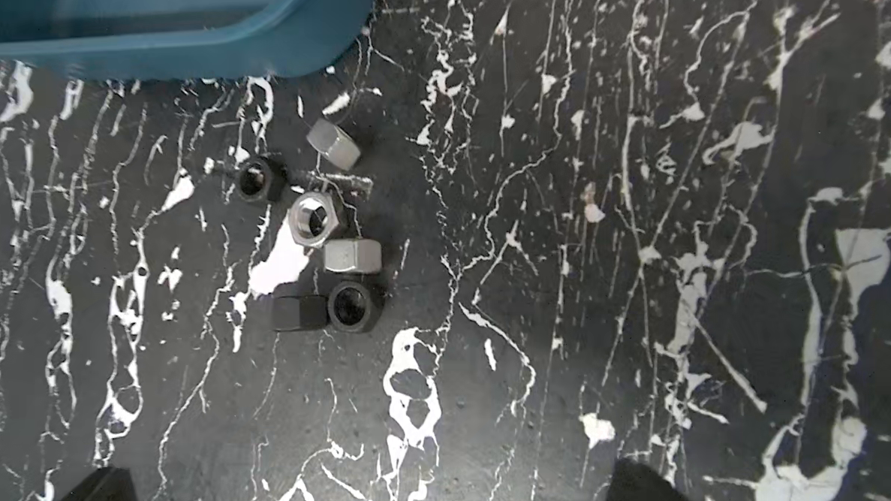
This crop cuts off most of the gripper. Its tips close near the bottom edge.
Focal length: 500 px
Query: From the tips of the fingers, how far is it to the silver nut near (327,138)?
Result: 145 mm
